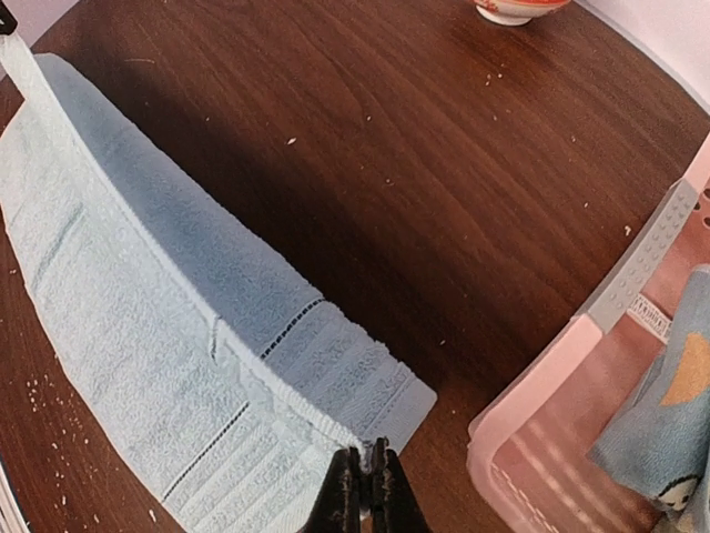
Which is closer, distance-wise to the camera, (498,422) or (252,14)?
(498,422)

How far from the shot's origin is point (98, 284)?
23.4 cm

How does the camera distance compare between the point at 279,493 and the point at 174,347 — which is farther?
the point at 174,347

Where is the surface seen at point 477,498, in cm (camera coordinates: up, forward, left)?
(-12.5, 16.8, -6.3)

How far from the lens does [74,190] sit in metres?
0.259

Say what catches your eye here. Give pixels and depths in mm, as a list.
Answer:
- spotted towel (665, 422): 121 mm

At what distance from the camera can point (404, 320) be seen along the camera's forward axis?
0.655ft

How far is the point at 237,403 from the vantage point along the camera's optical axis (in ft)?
0.643

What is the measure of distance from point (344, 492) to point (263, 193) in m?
0.197

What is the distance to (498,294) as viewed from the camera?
7.70 inches

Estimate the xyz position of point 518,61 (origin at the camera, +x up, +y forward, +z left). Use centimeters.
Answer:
(15.0, 23.4, -11.7)

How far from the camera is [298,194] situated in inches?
9.01

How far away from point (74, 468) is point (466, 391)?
0.954 ft

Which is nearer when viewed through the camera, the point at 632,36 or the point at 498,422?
the point at 498,422

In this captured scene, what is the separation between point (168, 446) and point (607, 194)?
319 mm

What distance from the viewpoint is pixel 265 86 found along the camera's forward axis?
0.851 ft

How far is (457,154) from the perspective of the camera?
221mm

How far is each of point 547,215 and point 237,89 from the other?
24.1 cm
